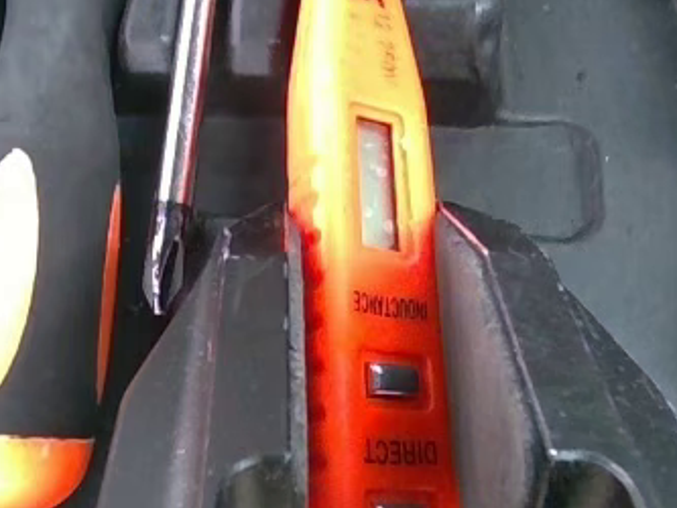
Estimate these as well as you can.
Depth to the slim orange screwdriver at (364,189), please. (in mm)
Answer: 92 millimetres
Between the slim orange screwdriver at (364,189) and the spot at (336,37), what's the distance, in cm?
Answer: 2.0 centimetres
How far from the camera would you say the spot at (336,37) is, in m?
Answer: 0.097 metres
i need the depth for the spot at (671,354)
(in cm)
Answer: 11.8 centimetres
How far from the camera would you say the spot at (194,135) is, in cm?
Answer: 10.9 centimetres
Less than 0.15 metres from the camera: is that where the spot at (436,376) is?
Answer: yes
